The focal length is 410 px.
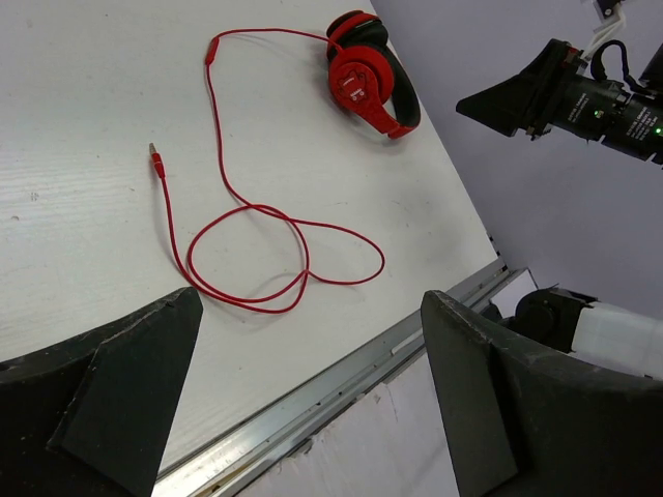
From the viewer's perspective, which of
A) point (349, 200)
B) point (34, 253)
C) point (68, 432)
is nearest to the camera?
point (68, 432)

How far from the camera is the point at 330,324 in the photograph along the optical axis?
15.99 inches

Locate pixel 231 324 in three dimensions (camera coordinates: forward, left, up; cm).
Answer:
(33.5, 7.6, -5.9)

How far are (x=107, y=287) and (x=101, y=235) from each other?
0.129 feet

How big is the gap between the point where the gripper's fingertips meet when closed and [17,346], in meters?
0.201

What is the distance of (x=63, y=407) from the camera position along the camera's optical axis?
2.91 inches

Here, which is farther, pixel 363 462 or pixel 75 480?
pixel 363 462

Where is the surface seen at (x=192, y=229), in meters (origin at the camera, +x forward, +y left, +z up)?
(0.344, 0.111, 0.020)

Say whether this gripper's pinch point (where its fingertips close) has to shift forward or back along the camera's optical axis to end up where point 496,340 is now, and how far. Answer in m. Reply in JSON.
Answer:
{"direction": "back", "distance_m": 0.057}

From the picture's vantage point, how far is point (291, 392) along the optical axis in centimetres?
34.9

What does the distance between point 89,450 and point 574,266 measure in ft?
2.645

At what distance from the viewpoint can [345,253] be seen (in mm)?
459

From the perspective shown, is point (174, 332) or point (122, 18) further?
point (122, 18)

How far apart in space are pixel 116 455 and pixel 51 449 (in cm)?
2.4

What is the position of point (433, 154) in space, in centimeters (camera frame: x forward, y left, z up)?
(69.9, -18.9, 16.8)

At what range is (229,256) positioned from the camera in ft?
1.175

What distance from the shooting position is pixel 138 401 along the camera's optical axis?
0.336 ft

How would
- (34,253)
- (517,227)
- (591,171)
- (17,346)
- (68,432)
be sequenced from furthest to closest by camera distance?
(517,227)
(591,171)
(34,253)
(17,346)
(68,432)

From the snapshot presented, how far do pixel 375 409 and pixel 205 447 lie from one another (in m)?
0.177

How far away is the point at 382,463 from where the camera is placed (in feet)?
1.251

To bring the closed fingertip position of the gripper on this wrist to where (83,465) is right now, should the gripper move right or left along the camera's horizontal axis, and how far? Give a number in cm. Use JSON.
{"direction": "left", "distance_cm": 4.3}

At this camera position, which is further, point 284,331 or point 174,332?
point 284,331

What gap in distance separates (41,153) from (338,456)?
33.2cm

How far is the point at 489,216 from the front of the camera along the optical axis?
31.12 inches

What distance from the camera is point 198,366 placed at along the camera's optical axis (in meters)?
0.305

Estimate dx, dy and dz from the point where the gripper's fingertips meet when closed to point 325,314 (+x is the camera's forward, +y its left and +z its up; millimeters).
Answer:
(257, -7, -45)

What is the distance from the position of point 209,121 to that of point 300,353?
241 millimetres
